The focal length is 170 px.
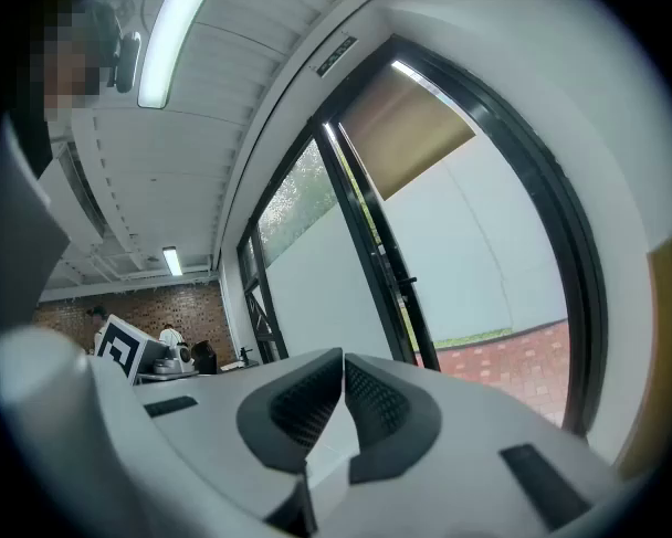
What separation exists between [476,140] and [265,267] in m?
2.380

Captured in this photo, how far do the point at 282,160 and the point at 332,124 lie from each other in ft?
2.504

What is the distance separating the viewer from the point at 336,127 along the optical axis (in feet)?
3.450

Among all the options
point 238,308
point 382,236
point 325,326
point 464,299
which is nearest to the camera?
point 464,299

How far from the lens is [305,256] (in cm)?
144.0

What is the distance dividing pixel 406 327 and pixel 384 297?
19.8 centimetres

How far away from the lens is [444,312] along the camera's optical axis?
681 millimetres

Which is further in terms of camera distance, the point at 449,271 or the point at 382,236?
the point at 382,236

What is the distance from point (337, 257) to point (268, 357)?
238.5 cm

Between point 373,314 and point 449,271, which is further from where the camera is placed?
point 373,314

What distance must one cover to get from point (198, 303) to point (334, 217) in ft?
12.485

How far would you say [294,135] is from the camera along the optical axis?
1347mm

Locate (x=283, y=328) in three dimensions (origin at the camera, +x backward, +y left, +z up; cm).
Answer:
(-194.0, 65.5, -74.0)

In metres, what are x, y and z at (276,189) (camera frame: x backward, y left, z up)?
(-1.763, 0.693, 0.925)

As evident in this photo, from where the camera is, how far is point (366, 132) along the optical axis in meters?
0.879

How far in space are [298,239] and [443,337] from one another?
4.386 ft

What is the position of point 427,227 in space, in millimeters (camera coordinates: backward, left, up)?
(-718, -439, 204)

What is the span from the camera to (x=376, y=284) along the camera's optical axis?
2.828ft

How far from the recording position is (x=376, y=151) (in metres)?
0.856

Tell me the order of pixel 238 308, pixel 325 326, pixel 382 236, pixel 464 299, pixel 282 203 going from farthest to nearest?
pixel 238 308 > pixel 282 203 > pixel 325 326 > pixel 382 236 > pixel 464 299

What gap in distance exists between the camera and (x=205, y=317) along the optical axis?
3.073m

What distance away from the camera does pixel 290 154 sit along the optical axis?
58.35 inches
